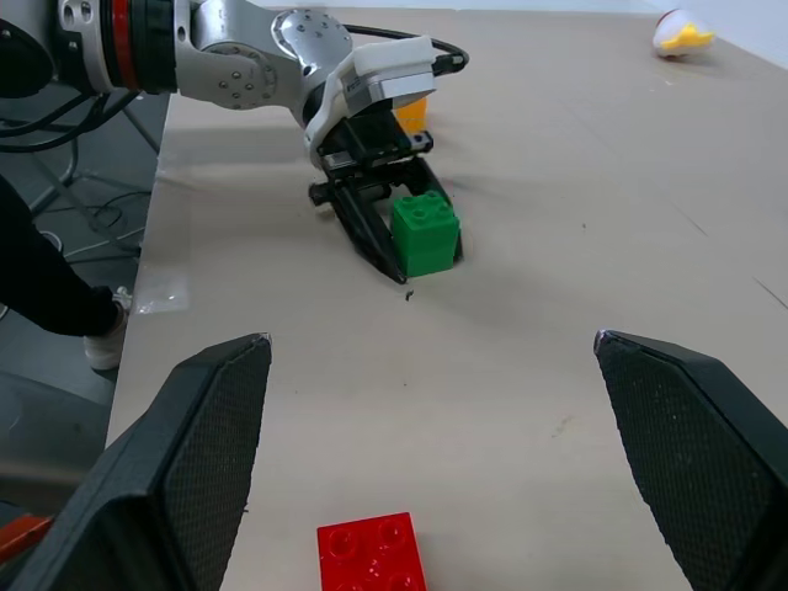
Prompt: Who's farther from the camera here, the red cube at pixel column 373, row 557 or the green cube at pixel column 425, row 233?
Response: green cube

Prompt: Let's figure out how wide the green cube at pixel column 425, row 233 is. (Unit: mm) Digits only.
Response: 42

